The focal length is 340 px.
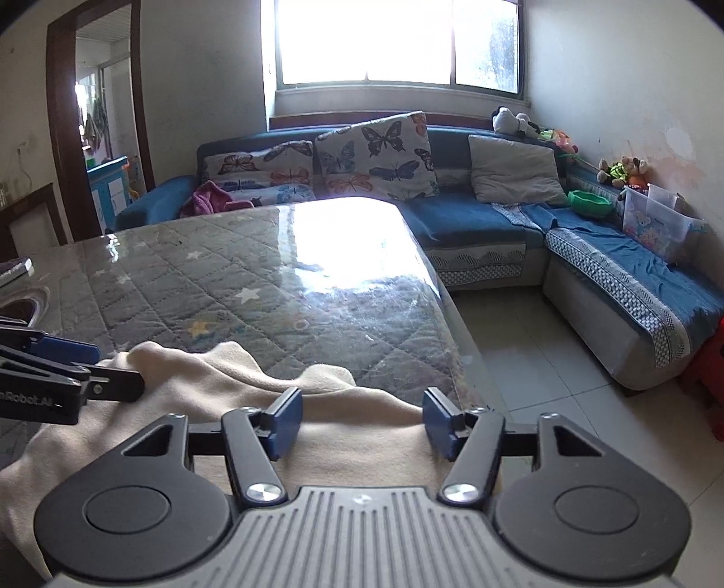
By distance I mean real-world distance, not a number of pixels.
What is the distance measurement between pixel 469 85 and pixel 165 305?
2880 mm

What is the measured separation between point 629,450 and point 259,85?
2.395 m

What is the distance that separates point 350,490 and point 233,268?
33.1 centimetres

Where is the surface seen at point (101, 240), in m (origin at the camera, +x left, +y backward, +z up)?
(0.487, -0.482, 0.137)

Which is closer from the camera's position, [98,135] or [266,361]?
[266,361]

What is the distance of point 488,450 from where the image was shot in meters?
0.071

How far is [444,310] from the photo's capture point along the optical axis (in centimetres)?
27.5

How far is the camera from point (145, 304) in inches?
11.55

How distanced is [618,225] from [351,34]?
227.0 cm

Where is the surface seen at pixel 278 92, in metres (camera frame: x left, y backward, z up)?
(0.609, -2.043, 1.623)

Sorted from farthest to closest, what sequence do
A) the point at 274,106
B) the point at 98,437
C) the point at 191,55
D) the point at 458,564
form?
1. the point at 274,106
2. the point at 191,55
3. the point at 98,437
4. the point at 458,564

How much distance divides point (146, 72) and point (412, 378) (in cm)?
227.7

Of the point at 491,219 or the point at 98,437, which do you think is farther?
the point at 491,219

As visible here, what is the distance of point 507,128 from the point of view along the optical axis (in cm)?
174.8

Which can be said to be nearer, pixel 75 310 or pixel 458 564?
pixel 458 564

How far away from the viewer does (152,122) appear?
4.959 ft

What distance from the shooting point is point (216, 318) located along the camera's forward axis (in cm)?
27.1

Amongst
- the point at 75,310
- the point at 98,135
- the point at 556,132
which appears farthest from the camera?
the point at 98,135

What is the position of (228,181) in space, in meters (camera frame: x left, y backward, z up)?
(0.682, -1.548, 0.682)

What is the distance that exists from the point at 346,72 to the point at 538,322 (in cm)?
223.4

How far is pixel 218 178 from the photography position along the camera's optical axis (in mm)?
1555

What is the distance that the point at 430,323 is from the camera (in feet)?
0.855

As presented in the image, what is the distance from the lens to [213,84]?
1.477m
